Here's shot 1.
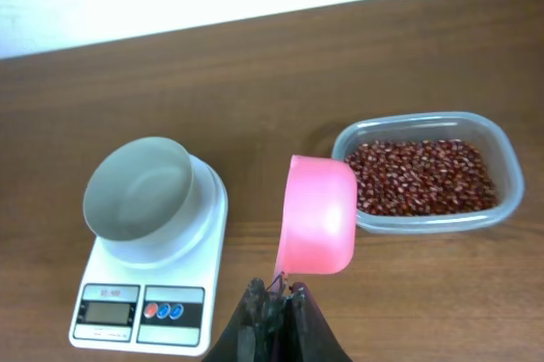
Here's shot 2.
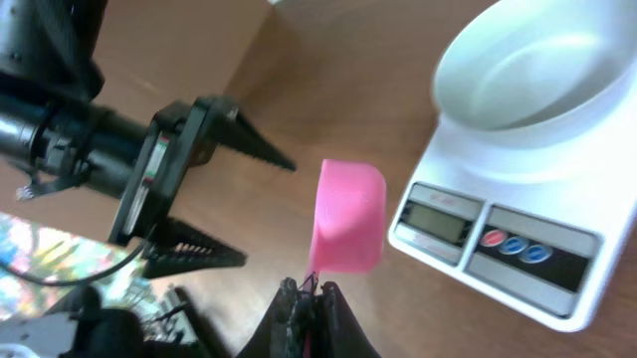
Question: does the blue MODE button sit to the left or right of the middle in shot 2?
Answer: Right.

